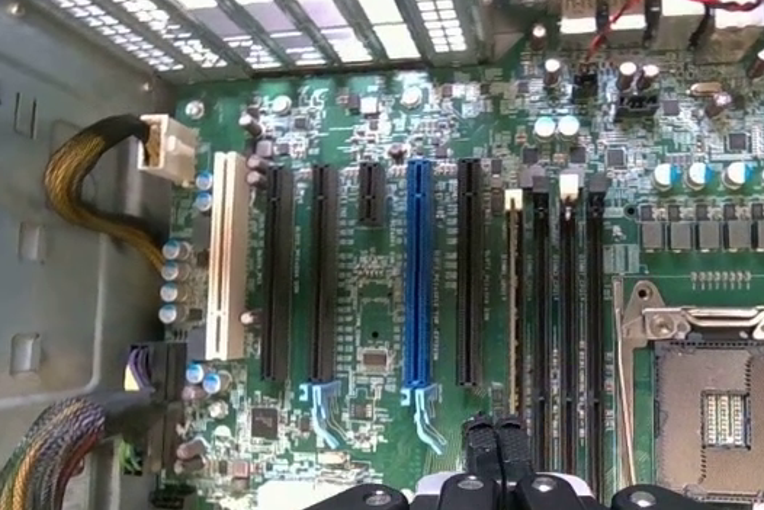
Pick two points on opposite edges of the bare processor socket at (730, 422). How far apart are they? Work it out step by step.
Actual size ≈ 7.2 cm
Edge pixels: (729, 307), (732, 505)
Size in pixels = sqrt((732 - 729)^2 + (505 - 307)^2) = 198 px
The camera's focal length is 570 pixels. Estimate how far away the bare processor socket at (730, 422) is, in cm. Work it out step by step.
Distance from the camera = focal length * actual size / size in pixels = 570 * 7.2 / 198 = 20.7 cm
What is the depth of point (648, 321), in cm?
21.3
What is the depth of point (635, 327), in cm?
21.7
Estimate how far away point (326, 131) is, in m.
0.246
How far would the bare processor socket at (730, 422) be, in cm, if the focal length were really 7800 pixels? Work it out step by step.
Distance from the camera = focal length * actual size / size in pixels = 7800 * 7.2 / 198 = 283.6 cm
